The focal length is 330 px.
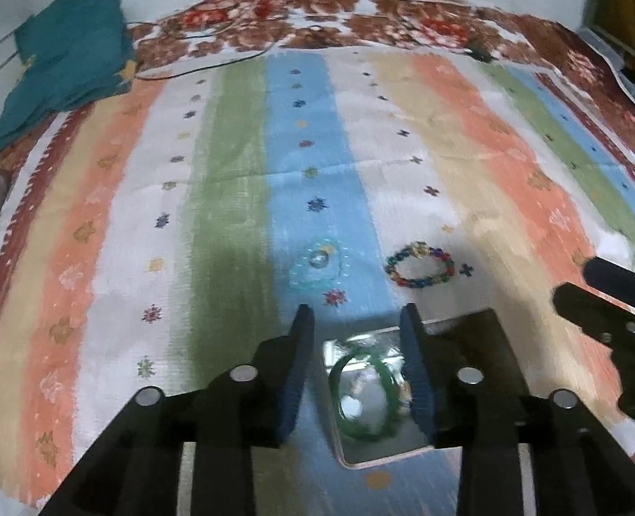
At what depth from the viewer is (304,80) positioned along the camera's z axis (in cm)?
54.2

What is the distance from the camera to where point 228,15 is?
2.336ft

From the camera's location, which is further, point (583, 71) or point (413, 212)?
point (583, 71)

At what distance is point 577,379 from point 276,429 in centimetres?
32.7

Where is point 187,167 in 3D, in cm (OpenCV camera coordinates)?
(-18.2, -12.1, 41.1)

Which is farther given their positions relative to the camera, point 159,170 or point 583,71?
point 583,71

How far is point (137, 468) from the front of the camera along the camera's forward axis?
51 millimetres

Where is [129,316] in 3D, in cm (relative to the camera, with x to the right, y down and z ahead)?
(-19.5, 6.2, 29.1)

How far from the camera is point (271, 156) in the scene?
0.42 meters

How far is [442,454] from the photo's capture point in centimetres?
21.5

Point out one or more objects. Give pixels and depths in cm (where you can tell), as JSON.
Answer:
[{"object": "teal cloth", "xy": [66, 51]}, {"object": "multicoloured bead bracelet", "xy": [420, 265]}, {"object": "metal box", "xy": [477, 330], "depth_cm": 22.6}, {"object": "striped bedspread", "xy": [456, 140], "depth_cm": 44.1}, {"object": "green bangle", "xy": [361, 396]}]

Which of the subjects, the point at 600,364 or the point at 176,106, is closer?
the point at 600,364

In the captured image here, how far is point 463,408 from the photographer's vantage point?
2.67 inches

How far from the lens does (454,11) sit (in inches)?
28.97

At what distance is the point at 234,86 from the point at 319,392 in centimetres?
53.4

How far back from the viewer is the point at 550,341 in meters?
0.26

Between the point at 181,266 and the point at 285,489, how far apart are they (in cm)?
23.8

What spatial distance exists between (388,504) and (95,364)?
291mm
